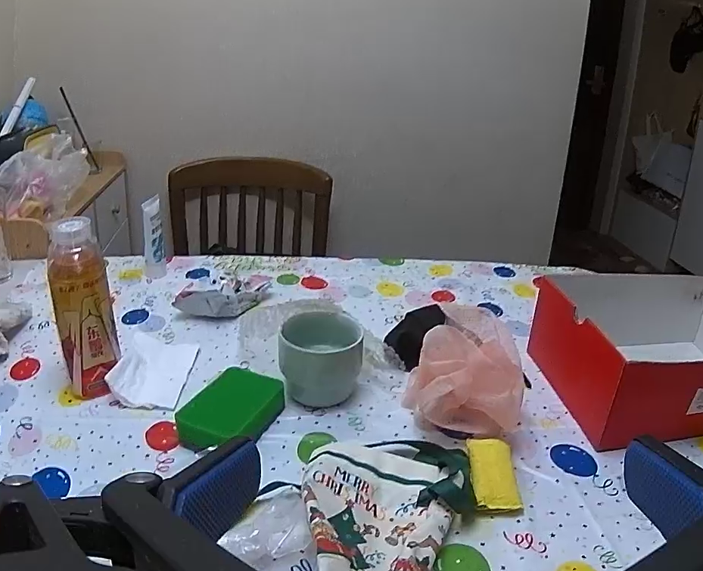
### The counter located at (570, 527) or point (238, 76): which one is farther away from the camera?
point (238, 76)

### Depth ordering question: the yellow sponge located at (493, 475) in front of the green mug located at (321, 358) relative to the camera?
yep

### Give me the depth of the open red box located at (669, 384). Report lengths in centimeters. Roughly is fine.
48

